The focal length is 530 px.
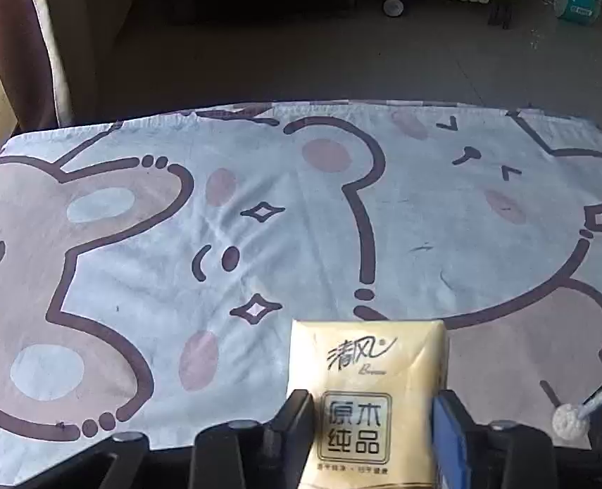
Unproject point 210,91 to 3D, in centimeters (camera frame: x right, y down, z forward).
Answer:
(-16.1, -26.6, 88.3)

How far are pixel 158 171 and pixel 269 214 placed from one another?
4.87 inches

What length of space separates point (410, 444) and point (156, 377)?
25.0cm

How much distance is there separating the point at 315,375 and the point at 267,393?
197 mm

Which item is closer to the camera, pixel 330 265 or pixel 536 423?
pixel 536 423

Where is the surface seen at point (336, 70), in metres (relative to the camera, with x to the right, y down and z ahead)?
(0.060, -0.325, 0.944)

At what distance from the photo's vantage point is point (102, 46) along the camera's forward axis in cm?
88.6

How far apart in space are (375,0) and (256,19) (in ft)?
0.946

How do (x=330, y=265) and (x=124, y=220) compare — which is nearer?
(x=330, y=265)

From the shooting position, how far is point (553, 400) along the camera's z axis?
1.073 feet

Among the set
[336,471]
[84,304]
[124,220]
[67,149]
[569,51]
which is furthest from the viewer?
[569,51]

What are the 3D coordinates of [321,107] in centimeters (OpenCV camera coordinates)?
(1.9, -14.3, 53.6)

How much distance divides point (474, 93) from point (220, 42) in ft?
1.673

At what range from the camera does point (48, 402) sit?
0.330 meters

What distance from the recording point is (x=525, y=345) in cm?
35.9

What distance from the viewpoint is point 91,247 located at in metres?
0.423

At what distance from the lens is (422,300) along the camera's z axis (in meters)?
0.386

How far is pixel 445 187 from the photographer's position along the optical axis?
1.555ft

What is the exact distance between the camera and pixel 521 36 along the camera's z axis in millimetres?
1115

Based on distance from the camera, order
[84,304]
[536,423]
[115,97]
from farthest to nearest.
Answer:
1. [115,97]
2. [84,304]
3. [536,423]

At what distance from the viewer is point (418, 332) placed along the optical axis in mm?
145

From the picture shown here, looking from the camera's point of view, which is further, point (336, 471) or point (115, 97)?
point (115, 97)
